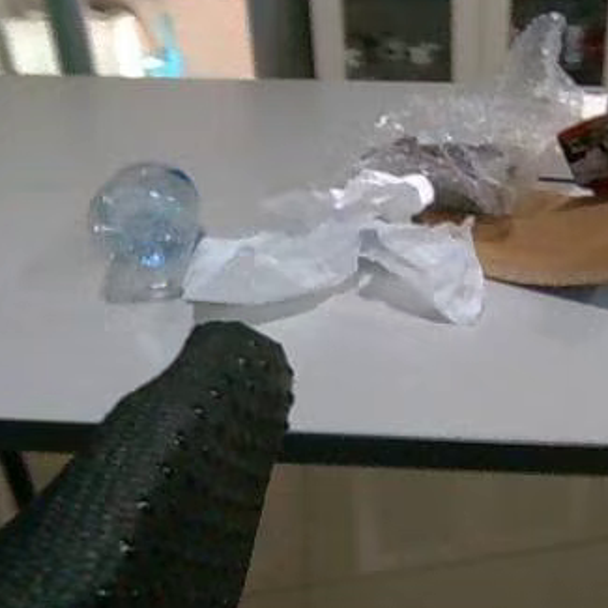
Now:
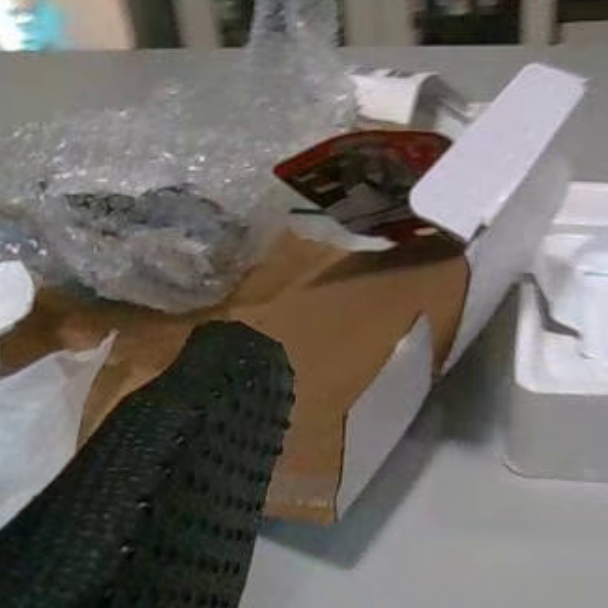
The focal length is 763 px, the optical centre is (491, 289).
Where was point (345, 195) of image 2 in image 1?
[585, 156]
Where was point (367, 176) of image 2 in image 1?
[603, 143]
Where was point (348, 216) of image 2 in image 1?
[582, 170]
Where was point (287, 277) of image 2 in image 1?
[537, 214]
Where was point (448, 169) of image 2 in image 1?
out of view
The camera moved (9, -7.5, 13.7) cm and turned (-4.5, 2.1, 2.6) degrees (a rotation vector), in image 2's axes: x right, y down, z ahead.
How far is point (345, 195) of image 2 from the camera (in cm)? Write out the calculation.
Match in image 1: (585, 156)
Lens distortion: small
Without the rotation = (585, 156) rotated by (4.5, -2.1, -2.6) degrees = (551, 90)
Shift in x = 551 - 345 = 206 px
Pixels from centre = 551 - 491 = 60 px
Depth = (focal length × move right - pixels from centre × move ahead) / shift = (763 × 9 - 60 × 13.7) / 206 = (6867 - 822) / 206 = 6045 / 206 = 29.3 cm
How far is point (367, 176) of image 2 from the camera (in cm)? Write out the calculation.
Match in image 1: (603, 143)
Lens distortion: small
Without the rotation = (603, 143) rotated by (4.5, -2.1, -2.6) degrees = (568, 76)
Shift in x = 568 - 367 = 201 px
Pixels from centre = 568 - 491 = 77 px
Depth = (focal length × move right - pixels from centre × move ahead) / shift = (763 × 9 - 77 × 13.7) / 201 = (6867 - 1054.9) / 201 = 5812.1 / 201 = 28.9 cm
